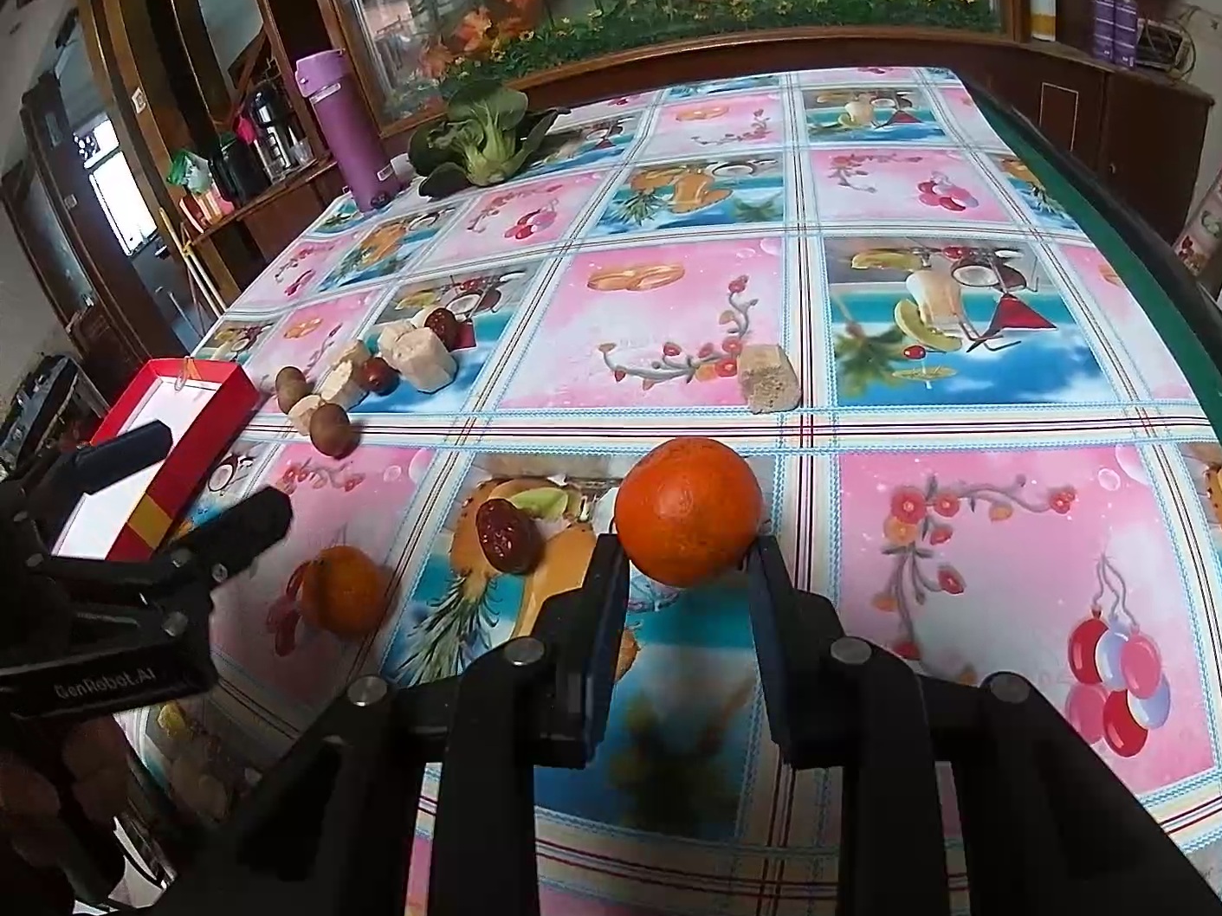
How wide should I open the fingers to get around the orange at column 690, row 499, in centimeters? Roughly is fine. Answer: About 3 centimeters
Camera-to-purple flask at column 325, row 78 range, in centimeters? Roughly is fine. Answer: About 41 centimeters
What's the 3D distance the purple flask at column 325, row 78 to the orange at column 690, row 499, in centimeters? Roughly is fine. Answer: About 64 centimeters
